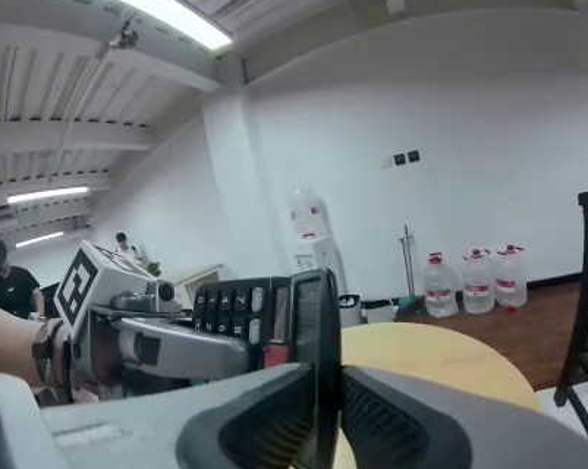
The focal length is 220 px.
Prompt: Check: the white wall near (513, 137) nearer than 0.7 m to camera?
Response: No.

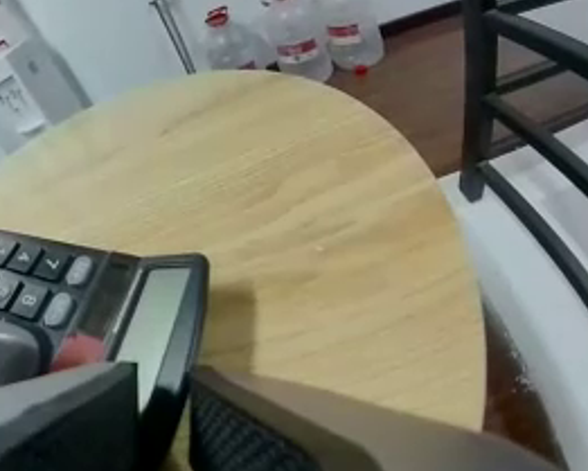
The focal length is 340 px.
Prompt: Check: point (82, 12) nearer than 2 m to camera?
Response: Yes.

